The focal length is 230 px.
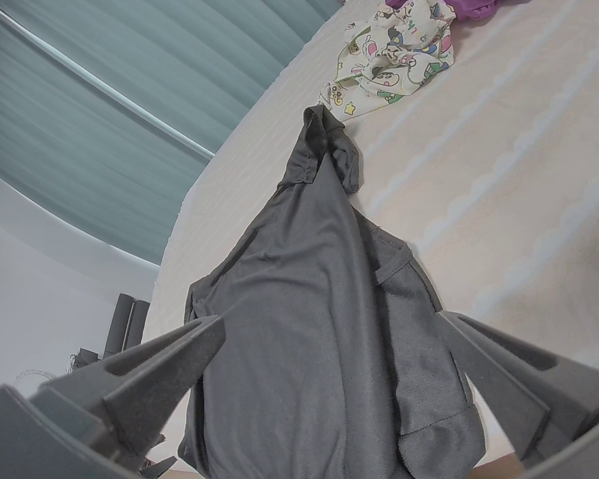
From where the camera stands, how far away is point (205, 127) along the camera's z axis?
60.72 inches

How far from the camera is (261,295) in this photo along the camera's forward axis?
0.35m

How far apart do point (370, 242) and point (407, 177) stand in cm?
8.2

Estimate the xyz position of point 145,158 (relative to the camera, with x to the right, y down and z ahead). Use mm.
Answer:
(-1246, -594, 1630)

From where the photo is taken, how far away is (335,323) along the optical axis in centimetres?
22.9

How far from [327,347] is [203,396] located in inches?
11.77

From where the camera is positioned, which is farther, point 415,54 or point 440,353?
point 415,54

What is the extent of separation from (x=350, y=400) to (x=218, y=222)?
59.7 centimetres

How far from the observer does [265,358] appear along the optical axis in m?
0.29

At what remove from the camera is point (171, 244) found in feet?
3.96

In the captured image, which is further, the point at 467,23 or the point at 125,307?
the point at 125,307

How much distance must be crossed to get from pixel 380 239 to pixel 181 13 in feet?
5.67

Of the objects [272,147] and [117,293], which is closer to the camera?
[272,147]

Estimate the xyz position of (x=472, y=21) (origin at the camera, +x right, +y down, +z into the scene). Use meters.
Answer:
(0.266, -0.331, 0.205)

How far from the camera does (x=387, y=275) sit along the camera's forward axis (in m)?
0.20

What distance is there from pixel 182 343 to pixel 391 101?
363mm

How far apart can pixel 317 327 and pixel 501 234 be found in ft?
0.64

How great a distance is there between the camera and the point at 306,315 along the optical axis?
0.878 ft

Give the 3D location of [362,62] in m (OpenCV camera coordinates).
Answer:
(0.111, -0.321, 0.343)

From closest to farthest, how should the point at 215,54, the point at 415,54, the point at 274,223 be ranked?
the point at 415,54, the point at 274,223, the point at 215,54

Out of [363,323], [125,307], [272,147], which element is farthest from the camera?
[125,307]

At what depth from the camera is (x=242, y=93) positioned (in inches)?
55.36

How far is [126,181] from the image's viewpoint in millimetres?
1736
